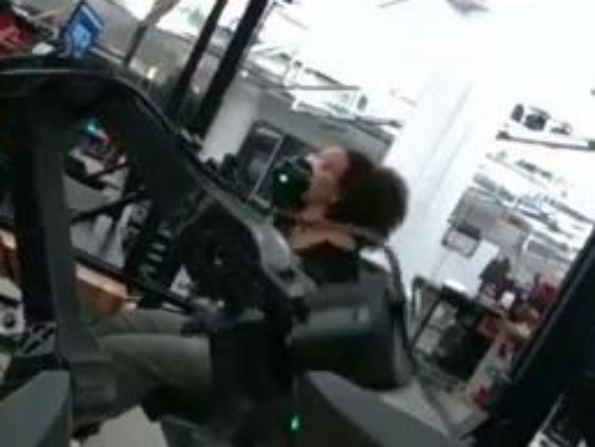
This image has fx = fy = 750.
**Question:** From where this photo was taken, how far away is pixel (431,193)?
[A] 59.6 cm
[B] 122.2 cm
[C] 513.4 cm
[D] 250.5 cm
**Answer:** C

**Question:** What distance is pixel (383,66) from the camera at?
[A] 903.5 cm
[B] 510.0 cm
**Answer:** B

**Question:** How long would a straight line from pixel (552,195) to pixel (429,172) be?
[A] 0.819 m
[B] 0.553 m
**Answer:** A

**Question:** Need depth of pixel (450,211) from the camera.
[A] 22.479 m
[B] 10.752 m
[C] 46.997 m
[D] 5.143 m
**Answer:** D

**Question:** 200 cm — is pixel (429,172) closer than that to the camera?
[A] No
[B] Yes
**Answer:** A

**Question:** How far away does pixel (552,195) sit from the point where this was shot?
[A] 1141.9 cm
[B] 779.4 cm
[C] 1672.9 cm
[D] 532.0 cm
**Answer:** D

